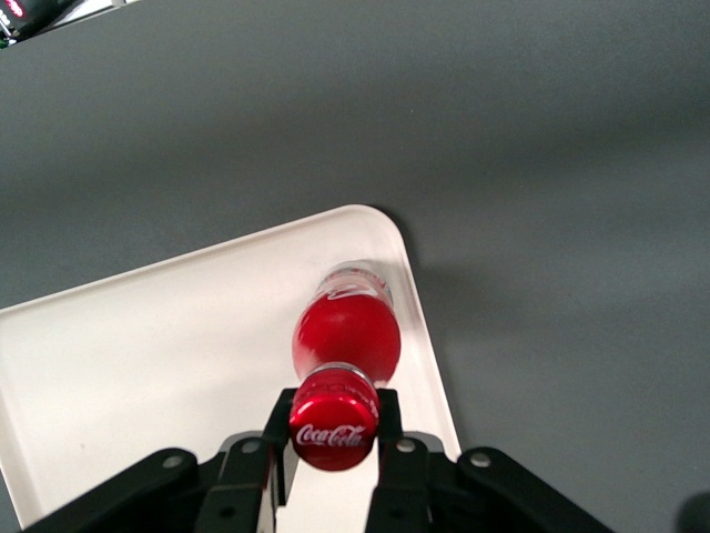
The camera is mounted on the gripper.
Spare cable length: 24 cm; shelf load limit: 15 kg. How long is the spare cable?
24 cm
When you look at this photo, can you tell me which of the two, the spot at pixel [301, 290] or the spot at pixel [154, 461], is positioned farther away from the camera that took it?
the spot at pixel [301, 290]
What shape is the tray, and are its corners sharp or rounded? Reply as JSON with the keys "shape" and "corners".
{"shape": "rectangular", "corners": "rounded"}
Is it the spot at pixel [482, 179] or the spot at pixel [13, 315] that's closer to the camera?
the spot at pixel [482, 179]
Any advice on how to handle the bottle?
Grip it gently and avoid shaking it.
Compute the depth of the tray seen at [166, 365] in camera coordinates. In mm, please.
around 333 mm
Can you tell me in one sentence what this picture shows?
A black gripper is closed around the red cap end of a Coca-Cola bottle over a white tray on a grey surface.
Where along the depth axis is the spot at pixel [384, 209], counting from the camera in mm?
around 303 mm
